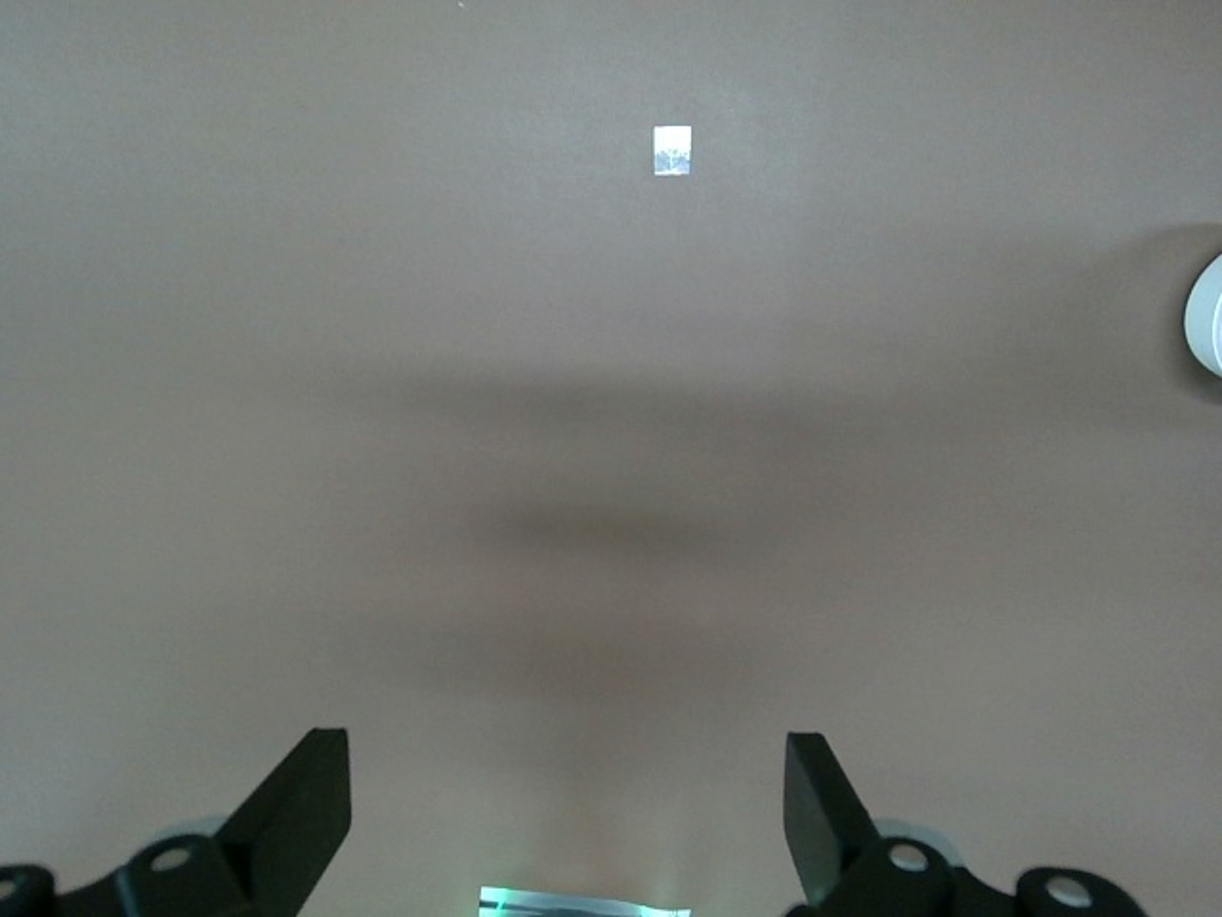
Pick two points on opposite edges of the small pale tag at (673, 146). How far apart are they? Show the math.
True span ≈ 3.0 cm
Edges: (673, 127), (673, 174)
Apparent span = 174 − 127 = 47 px
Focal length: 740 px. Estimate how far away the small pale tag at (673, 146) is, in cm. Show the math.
Depth = focal length × true span ÷ apparent span = 740 × 3.0 ÷ 47 = 47.2 cm
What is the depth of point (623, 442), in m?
0.552
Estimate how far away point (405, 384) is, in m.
0.544
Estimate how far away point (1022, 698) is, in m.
0.602
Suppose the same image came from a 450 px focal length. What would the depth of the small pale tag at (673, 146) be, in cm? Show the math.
Depth = focal length × true span ÷ apparent span = 450 × 3.0 ÷ 47 = 28.7 cm
